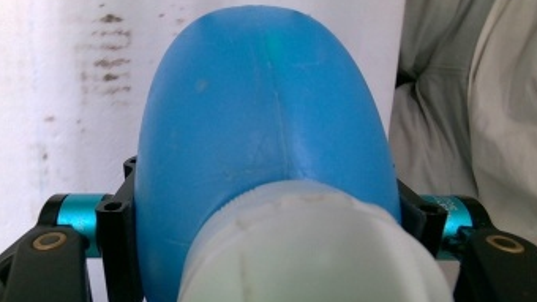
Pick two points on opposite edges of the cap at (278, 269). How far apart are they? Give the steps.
Actual size ≈ 4.7 cm
Edges: (184, 269), (439, 269)
Size in the image = 439 - 184 = 255 px
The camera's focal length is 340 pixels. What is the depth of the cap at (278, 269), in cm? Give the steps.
Depth = focal length * actual size / size in the image = 340 * 4.7 / 255 = 6.3 cm
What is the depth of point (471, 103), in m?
0.39
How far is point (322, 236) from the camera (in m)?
0.06
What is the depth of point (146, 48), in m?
0.28
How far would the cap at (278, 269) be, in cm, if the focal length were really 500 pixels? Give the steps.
Depth = focal length * actual size / size in the image = 500 * 4.7 / 255 = 9.2 cm
